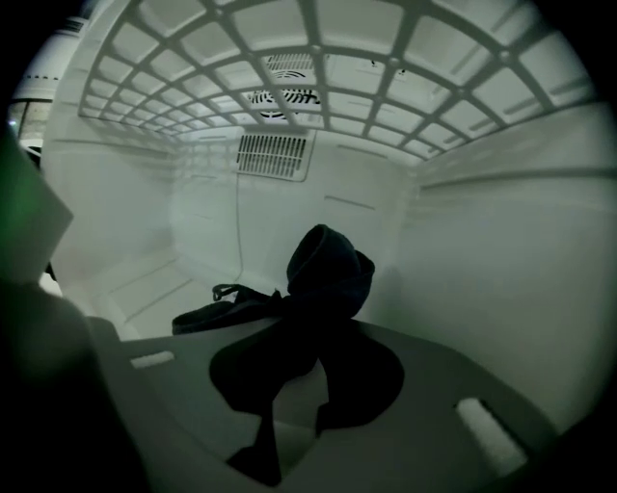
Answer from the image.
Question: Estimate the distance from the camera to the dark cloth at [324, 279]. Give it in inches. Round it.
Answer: about 4 inches

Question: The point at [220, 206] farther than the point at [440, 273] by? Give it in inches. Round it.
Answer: about 4 inches

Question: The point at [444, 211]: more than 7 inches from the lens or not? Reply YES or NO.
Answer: NO

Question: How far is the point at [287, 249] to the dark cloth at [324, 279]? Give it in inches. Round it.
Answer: about 4 inches

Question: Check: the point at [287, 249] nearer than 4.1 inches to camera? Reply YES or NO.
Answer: NO

